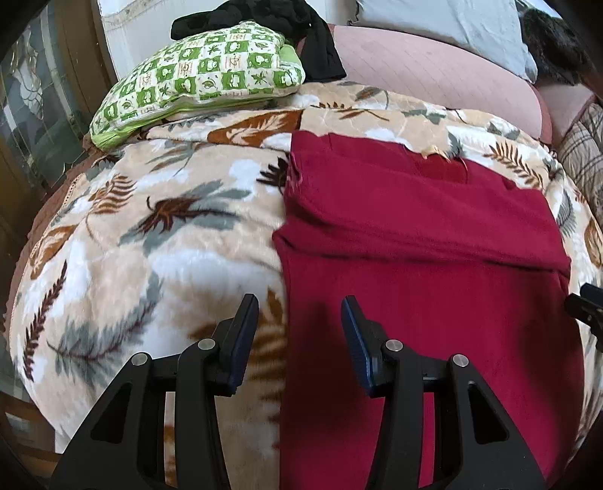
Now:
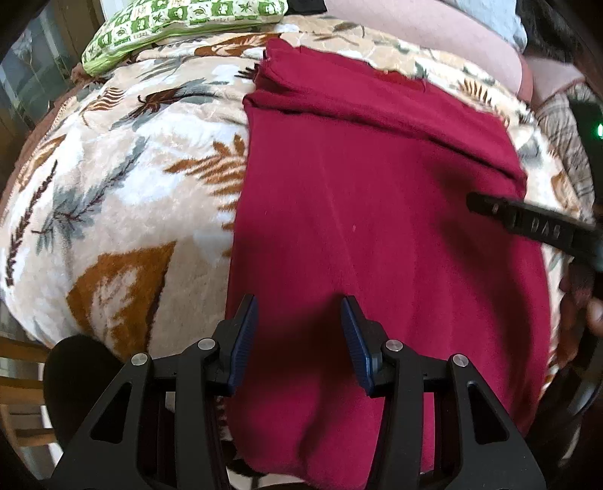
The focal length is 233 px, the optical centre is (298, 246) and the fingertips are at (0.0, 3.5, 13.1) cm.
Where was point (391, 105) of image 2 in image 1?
[444, 223]
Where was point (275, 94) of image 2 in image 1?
[313, 229]
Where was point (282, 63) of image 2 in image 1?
[316, 179]
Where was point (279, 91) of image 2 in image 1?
[318, 226]
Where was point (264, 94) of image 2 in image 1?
[299, 232]
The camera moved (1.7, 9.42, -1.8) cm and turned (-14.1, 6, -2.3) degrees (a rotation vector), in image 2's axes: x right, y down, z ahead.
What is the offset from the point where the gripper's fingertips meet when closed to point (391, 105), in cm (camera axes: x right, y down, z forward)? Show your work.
Same point in image 1: (444, 223)
Lens distortion: too large to triangulate
Depth ≈ 20.8 cm
Right of the camera ≈ 10.3 cm
Down from the camera ≈ -15.6 cm
Offset = (right, down, depth) - fingertips = (10.3, -15.6, 20.8) - (0.0, 3.5, 13.1) = (10.3, -19.1, 7.7) cm
Between the fingers? no
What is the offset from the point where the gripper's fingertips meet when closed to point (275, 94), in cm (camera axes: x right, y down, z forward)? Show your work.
Same point in image 1: (313, 229)
Lens distortion: too large to triangulate
Depth ≈ 19.1 cm
Right of the camera ≈ -2.2 cm
Down from the camera ≈ -14.8 cm
Offset = (right, down, depth) - fingertips = (-2.2, -14.8, 19.1) - (0.0, 3.5, 13.1) = (-2.2, -18.3, 6.0) cm
Between the fingers? no
